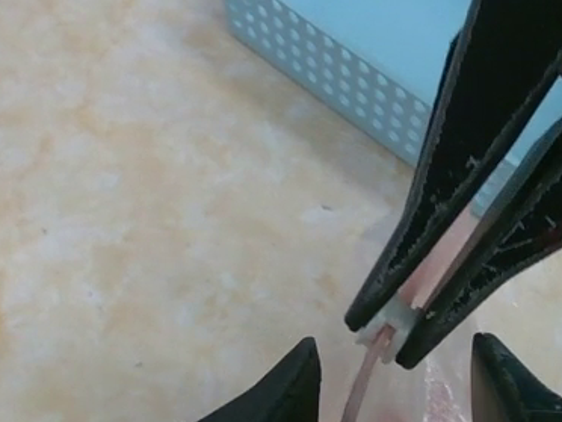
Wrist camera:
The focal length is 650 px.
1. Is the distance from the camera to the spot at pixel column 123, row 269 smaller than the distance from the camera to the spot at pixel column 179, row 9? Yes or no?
yes
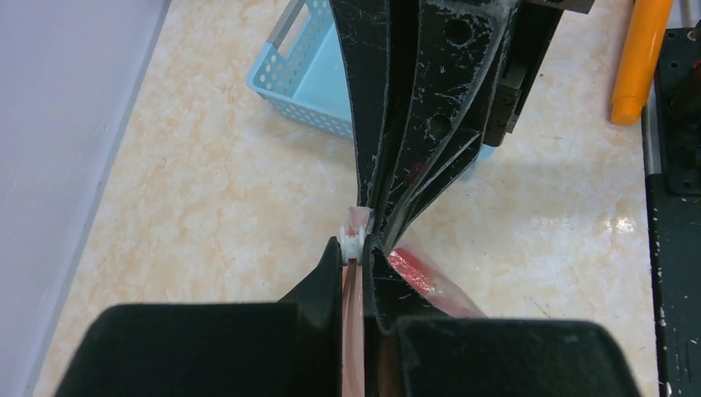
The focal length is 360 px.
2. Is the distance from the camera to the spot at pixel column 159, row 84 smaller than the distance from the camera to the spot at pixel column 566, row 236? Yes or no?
no
